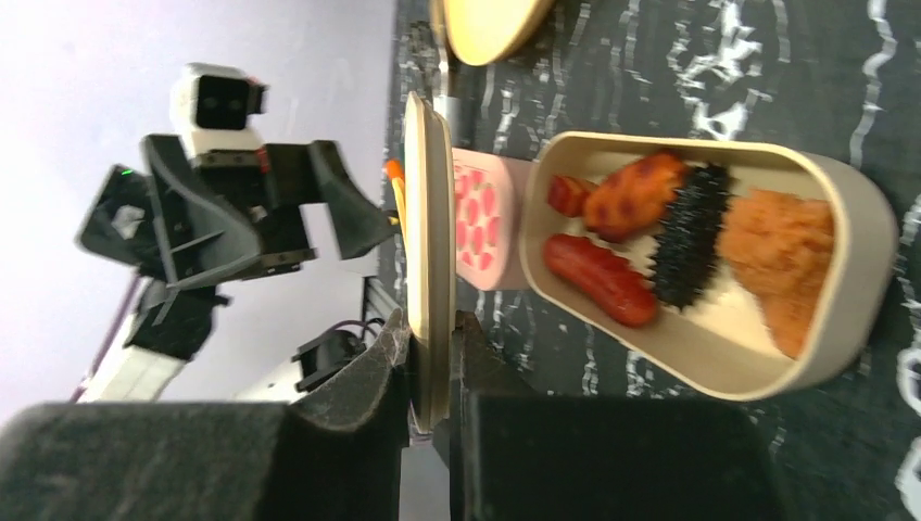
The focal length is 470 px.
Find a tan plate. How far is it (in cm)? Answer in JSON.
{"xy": [708, 342], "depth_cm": 22.9}
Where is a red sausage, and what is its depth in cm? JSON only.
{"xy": [583, 263], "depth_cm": 28.2}
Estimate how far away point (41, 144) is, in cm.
62.3
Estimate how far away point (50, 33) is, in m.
0.602
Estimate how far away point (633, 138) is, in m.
0.233
